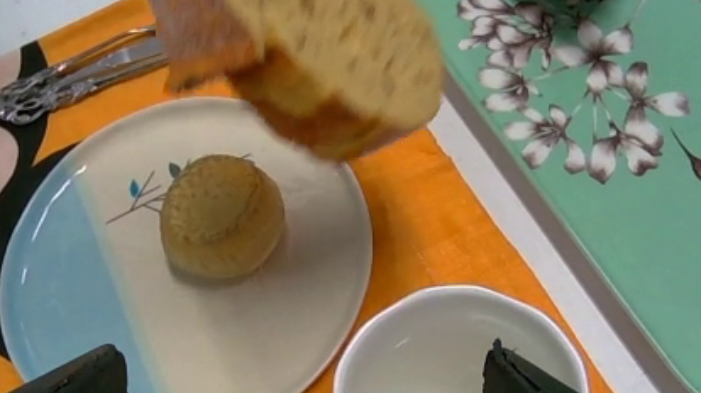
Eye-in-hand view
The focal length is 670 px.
Q: width of the round muffin less than 27 mm? Write 1 for yes and 0 for no.
A: 0
Q: Compared to the green tray located at (673,160), does the round muffin lie to the left or the right in this wrist-camera image?
A: left
Q: To place the round muffin at the blue-and-cream plate located at (80,297), which direction across the image would it travel, left or right?
A: left
Q: Direction in the image for moving the blue-and-cream plate located at (80,297) to the round muffin? Answer up or down.
A: up
Q: I need the image direction: is the green tray located at (673,160) up or down from the blue-and-cream plate located at (80,297) in this shot?
A: up
